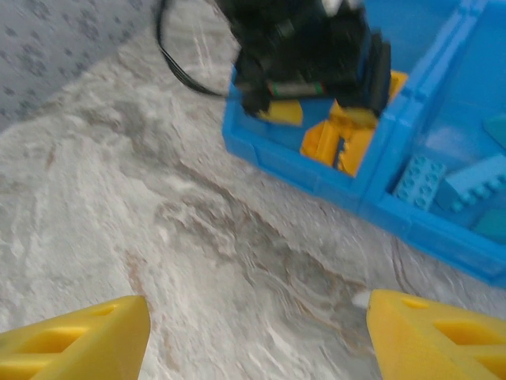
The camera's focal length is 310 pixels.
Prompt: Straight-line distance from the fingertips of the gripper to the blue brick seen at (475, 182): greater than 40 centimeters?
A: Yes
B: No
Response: B

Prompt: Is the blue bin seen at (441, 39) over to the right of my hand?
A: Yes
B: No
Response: A

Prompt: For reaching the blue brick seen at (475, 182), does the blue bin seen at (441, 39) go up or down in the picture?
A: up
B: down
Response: B

